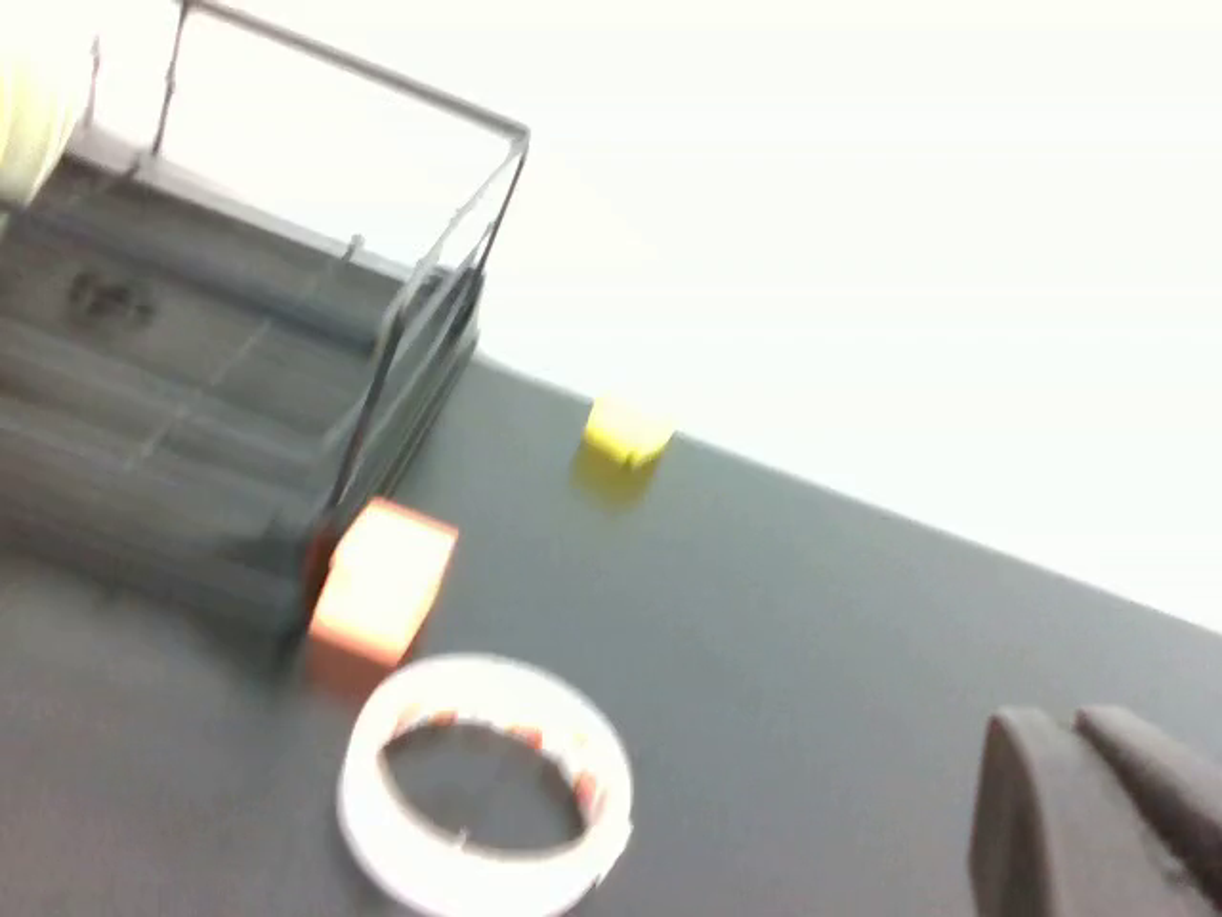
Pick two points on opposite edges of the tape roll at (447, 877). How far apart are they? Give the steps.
Real size ~ 10.0 cm
Edges: (338, 786), (631, 786)
Apparent size = 631 - 338 = 293 px
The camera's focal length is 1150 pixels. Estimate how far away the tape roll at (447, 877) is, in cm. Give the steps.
Depth = focal length * real size / apparent size = 1150 * 10.0 / 293 = 39.2 cm
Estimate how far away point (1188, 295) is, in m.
0.64
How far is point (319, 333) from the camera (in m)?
0.60
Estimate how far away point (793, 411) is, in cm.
70.6
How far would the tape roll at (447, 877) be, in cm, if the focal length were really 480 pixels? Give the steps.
Depth = focal length * real size / apparent size = 480 * 10.0 / 293 = 16.4 cm
